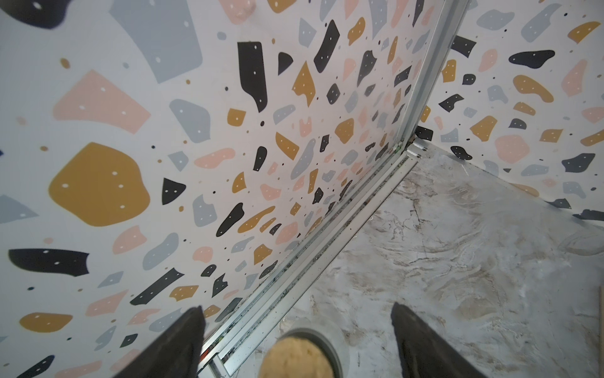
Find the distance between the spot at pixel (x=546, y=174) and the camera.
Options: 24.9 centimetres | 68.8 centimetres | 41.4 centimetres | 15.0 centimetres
41.4 centimetres
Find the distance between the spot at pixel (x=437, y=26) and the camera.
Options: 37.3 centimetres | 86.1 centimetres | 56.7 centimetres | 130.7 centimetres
37.3 centimetres
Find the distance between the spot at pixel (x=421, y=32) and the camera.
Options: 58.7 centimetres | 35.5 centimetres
35.5 centimetres
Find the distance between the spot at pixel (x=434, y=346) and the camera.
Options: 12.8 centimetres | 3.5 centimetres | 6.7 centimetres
6.7 centimetres
